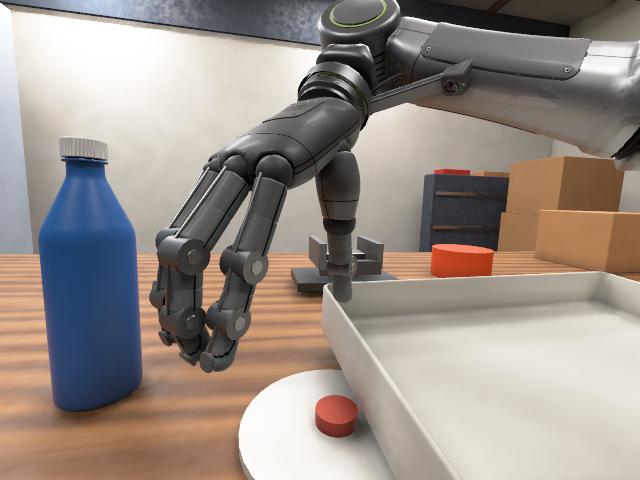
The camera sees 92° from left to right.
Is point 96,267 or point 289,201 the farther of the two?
point 289,201

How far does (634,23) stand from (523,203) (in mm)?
2103

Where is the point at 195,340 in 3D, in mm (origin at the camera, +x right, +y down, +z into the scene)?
(-67, 54, 166)

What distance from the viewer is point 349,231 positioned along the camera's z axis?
9.67 inches

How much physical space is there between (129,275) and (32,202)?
337.4 cm

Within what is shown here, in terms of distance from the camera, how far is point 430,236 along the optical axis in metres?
3.011

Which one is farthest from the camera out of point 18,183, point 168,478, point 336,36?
point 18,183

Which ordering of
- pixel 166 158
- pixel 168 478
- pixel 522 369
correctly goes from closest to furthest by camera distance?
1. pixel 168 478
2. pixel 522 369
3. pixel 166 158

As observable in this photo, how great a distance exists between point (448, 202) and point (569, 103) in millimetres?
3013

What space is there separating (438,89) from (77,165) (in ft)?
1.005

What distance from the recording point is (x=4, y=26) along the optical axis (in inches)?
81.42

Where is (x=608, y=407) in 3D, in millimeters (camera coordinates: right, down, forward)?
(258, 150, 275)

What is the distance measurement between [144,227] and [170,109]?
3.665ft

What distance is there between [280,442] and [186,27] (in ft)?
11.236

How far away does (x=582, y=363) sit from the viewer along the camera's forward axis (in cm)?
33.9

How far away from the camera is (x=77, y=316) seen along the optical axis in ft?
0.848

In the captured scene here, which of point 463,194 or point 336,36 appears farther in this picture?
point 463,194

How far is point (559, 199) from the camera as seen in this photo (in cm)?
234.4

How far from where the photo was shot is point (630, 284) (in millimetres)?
466

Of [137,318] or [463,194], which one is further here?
[463,194]

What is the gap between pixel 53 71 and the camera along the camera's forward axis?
8.503 ft

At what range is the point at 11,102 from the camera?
212.9cm

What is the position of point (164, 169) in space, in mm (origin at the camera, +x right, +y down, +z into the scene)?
(-1451, -658, 2864)
